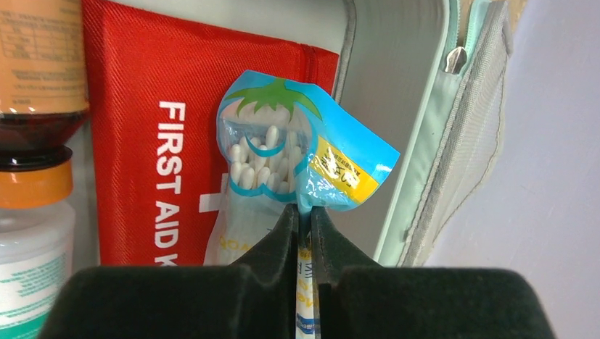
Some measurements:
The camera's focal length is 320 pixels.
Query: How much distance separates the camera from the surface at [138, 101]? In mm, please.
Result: around 147 mm
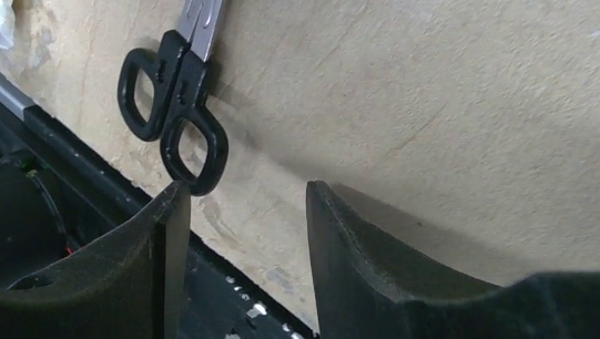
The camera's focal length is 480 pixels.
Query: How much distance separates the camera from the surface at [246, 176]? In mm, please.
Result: around 177 mm
